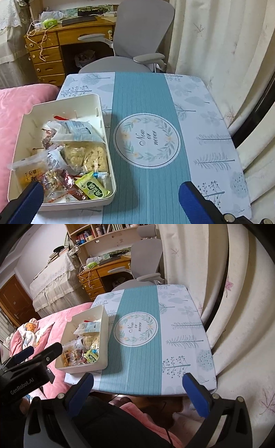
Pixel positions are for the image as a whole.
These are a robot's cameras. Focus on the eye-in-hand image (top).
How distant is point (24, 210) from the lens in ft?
0.216

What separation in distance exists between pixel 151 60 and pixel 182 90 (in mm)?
261

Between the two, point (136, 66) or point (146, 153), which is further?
point (136, 66)

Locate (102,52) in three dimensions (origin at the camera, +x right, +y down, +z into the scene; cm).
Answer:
(-40.1, -73.4, 184.2)

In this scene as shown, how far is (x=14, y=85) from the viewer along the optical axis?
1338 millimetres

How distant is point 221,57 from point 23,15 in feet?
5.567

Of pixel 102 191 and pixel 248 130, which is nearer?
pixel 102 191

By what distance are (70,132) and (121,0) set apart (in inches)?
66.62

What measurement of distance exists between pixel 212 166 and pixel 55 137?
17.54 inches

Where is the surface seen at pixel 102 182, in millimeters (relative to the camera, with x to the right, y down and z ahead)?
(-73, 153, 322)

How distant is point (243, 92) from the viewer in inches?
17.38

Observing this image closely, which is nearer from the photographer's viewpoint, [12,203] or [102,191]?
[12,203]

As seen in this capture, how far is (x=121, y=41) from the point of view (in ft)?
3.779

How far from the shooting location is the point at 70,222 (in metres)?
0.287

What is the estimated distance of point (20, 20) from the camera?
1086mm

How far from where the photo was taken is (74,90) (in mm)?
633

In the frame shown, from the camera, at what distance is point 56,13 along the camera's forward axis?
1342 millimetres
